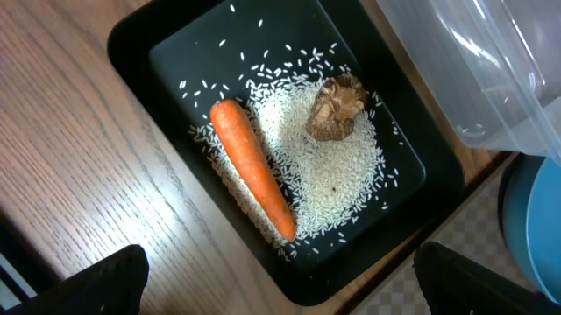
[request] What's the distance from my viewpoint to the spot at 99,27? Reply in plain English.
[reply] The spot at 99,27 is at a depth of 238 mm.
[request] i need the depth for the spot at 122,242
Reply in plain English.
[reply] The distance between the camera and the spot at 122,242 comes out to 251 mm.
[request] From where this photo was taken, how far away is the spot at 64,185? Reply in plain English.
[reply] Judging by eye, the spot at 64,185 is 243 mm from the camera.
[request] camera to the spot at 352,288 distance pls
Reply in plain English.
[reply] The depth of the spot at 352,288 is 280 mm.
